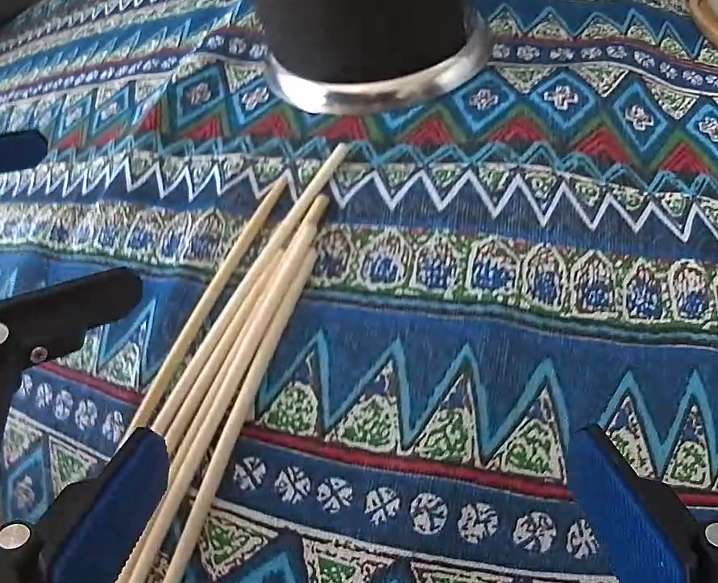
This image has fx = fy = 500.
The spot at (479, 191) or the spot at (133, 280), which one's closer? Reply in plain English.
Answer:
It looks like the spot at (133, 280) is nearer.
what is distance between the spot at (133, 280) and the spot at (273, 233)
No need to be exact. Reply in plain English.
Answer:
Somewhere around 7 centimetres.
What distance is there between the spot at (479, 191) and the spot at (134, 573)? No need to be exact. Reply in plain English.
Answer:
Somewhere around 18 centimetres.
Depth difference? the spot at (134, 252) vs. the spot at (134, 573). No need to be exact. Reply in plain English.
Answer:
by 7 centimetres
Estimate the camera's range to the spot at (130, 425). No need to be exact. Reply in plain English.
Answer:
Roughly 16 centimetres from the viewpoint.
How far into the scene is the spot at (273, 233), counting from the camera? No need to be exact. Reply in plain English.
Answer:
The spot at (273, 233) sits about 19 centimetres away.
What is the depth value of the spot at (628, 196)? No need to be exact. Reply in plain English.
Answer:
That's 17 centimetres.
